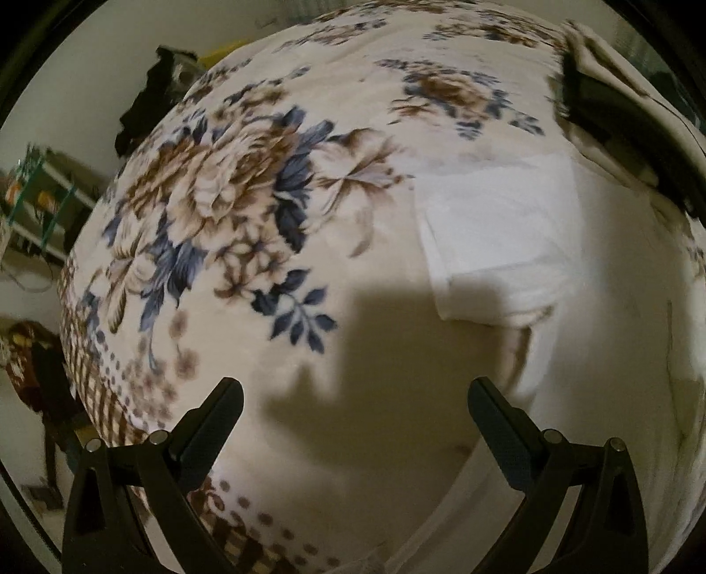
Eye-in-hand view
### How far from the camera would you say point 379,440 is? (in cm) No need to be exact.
~16 centimetres.

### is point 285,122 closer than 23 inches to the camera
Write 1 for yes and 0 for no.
1

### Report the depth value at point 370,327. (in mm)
~180 millimetres.

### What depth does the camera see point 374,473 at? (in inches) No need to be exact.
~6 inches.

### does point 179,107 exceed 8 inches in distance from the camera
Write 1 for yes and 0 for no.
1

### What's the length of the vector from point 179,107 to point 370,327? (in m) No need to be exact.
~0.59 metres.

